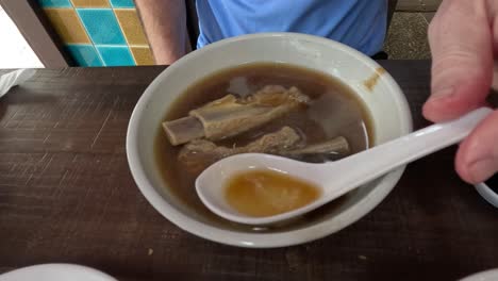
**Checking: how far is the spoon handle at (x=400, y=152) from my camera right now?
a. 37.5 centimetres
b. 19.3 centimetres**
b. 19.3 centimetres

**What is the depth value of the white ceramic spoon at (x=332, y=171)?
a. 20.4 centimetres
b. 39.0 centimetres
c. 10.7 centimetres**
a. 20.4 centimetres

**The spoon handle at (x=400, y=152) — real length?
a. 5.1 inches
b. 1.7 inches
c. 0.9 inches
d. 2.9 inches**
d. 2.9 inches

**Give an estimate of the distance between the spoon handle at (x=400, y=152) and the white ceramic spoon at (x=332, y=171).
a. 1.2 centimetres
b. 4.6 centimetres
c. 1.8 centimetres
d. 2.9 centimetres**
d. 2.9 centimetres

